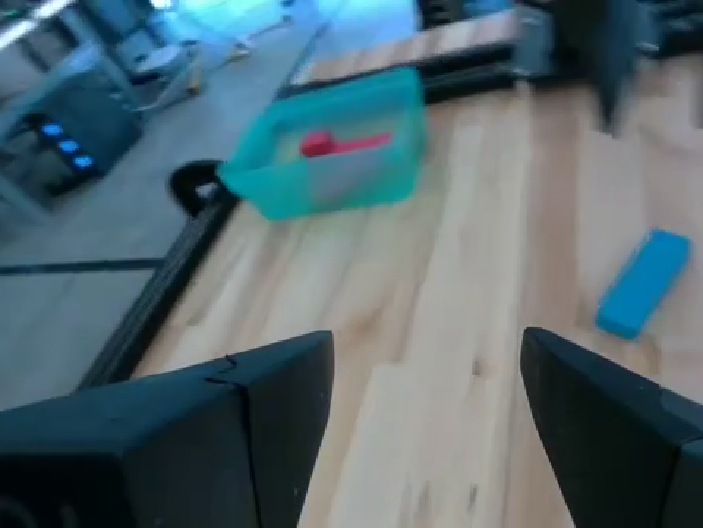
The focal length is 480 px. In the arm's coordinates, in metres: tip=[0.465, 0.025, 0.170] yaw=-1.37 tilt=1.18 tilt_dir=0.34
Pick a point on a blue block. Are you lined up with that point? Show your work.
Blue block: pixel (656, 264)
Spot straight below the gripper: below the image
Error right in the image ≈ 0.112 m
Error up in the image ≈ 0.141 m
Image right, in the arm's axes = (cos(yaw), sin(yaw)) = (cos(-1.37), sin(-1.37)) = (0.199, -0.980)
Image up, in the arm's axes = (-sin(yaw), cos(yaw)) = (0.980, 0.199)
Move = error right · image right + error up · image up = 0.112 · (0.199, -0.980) + 0.141 · (0.980, 0.199) = (0.160, -0.082) m
Target = tip + move = (0.465, 0.025) + (0.160, -0.082) = (0.625, -0.057) m
Distance to move = √(0.160² + (-0.082)²) = 0.180 m
Lined up (within 0.02 m)? 0.180 ≥ 0.02, so no
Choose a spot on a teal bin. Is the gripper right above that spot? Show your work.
Teal bin: pixel (295, 185)
Spot straight below the gripper: below the image
Error right in the image ≈ -0.141 m
Error up in the image ≈ 0.314 m
Image right, in the arm's axes = (cos(yaw), sin(yaw)) = (cos(-1.37), sin(-1.37)) = (0.199, -0.980)
Image up, in the arm's axes = (-sin(yaw), cos(yaw)) = (0.980, 0.199)
Move = error right · image right + error up · image up = -0.141 · (0.199, -0.980) + 0.314 · (0.980, 0.199) = (0.280, 0.201) m
Target = tip + move = (0.465, 0.025) + (0.280, 0.201) = (0.745, 0.226) m
Distance to move = √(0.280² + 0.201²) = 0.345 m
Lined up (within 0.02 m)? 0.345 ≥ 0.02, so no
